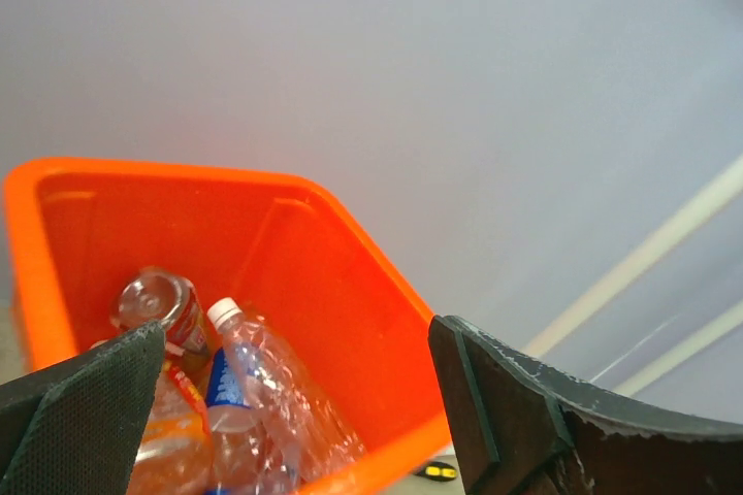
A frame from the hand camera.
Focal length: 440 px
Query: A stop to keep the bottle at column 174, row 454 from being dragged toward the gripper should go on which side of the bottle at column 174, row 454, right or left, in the camera's view?
Result: Right
Query: Does the left side of the frame lie nearer to the bottle at column 174, row 454 than the right side does?
Result: Yes
